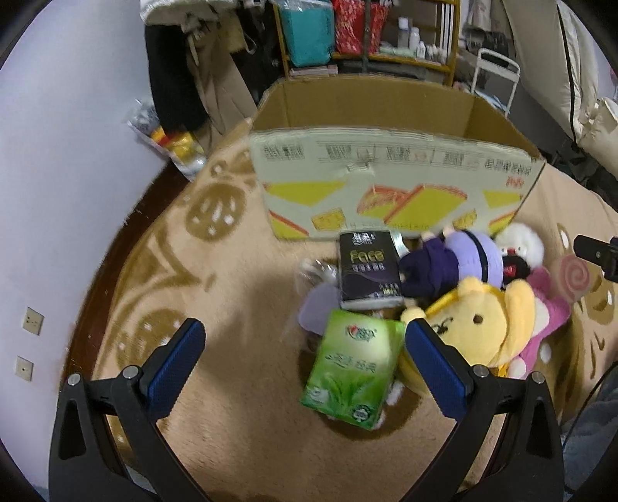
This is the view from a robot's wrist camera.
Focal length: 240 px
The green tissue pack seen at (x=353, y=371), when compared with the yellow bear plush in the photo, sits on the left.
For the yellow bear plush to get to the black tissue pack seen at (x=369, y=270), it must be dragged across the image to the left.
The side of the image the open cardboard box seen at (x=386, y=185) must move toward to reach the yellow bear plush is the right.
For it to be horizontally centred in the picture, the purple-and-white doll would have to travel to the left.
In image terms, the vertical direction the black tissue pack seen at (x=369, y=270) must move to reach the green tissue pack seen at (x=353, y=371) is down.
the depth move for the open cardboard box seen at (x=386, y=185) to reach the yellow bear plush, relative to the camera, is closer
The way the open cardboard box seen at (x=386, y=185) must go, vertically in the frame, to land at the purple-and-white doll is down.
